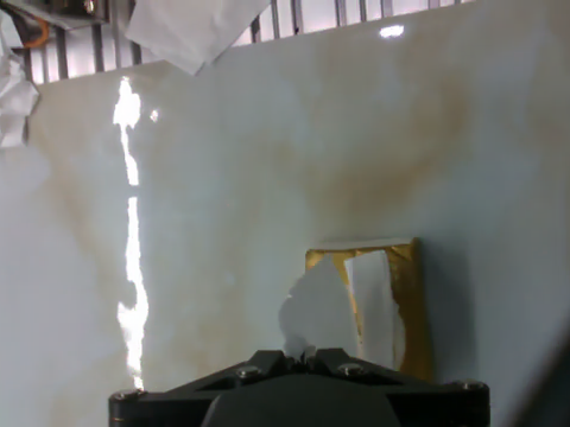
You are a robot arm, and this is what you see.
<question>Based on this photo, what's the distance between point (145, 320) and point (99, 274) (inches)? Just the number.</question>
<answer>2.6</answer>
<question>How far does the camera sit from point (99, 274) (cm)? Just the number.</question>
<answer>53.4</answer>
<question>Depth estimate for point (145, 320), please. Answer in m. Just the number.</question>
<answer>0.522</answer>
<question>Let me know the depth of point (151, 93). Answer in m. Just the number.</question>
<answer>0.517</answer>
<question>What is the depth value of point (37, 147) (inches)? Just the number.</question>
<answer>21.6</answer>
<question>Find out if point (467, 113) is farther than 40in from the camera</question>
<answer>No.</answer>
